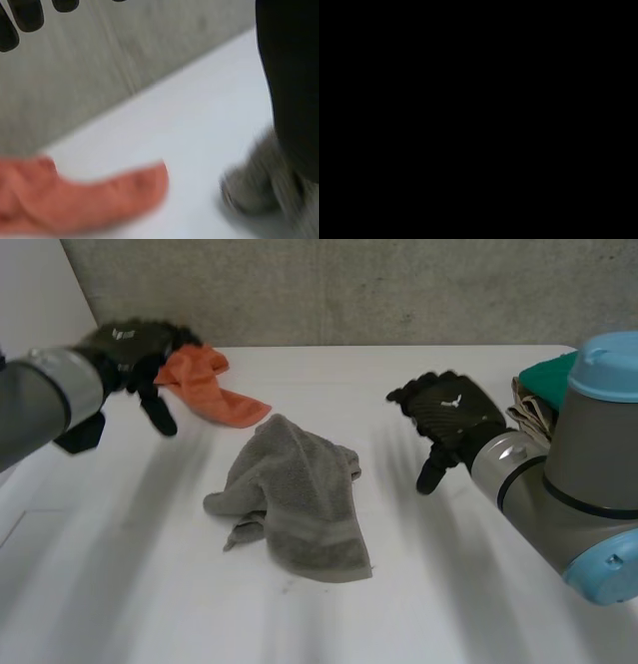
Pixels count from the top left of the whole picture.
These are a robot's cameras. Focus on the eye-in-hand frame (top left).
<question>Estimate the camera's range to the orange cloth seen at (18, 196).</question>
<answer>15.2in</answer>
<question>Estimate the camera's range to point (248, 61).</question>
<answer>26.1in</answer>
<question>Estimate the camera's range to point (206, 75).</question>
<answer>26.5in</answer>
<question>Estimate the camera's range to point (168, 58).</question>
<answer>29.3in</answer>
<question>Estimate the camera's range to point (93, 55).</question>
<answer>25.7in</answer>
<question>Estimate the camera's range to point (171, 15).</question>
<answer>28.2in</answer>
